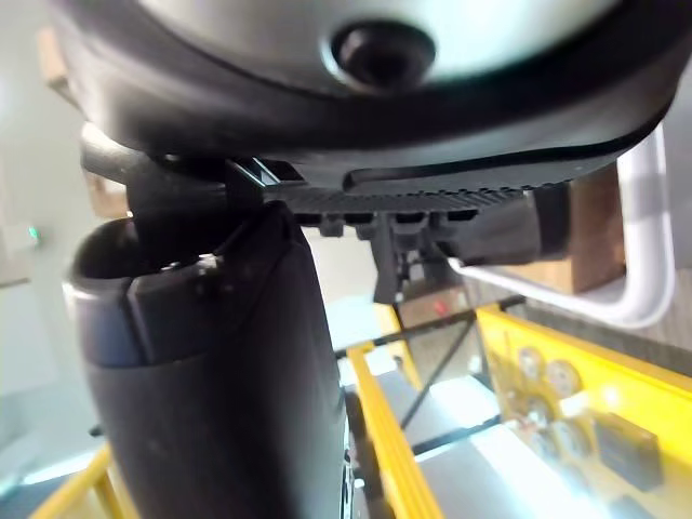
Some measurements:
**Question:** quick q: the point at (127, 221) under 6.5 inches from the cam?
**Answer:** Yes.

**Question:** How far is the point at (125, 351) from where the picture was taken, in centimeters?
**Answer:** About 5.4 centimeters.

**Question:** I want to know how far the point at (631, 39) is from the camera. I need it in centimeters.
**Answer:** Depth: 5.1 centimeters.

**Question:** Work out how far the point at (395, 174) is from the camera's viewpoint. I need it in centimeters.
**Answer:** The point at (395, 174) sits about 7.6 centimeters away.

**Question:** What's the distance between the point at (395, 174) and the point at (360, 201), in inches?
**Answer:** Approximately 0.9 inches.

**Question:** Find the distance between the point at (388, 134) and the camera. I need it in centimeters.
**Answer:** Approximately 6.1 centimeters.

